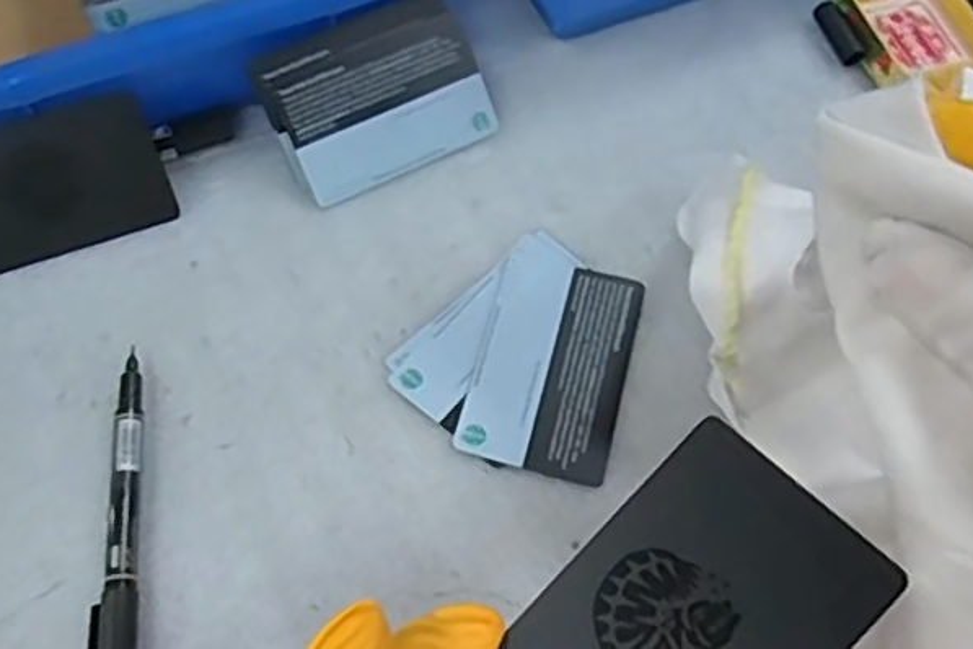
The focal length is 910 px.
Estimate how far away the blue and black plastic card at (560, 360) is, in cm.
33.7
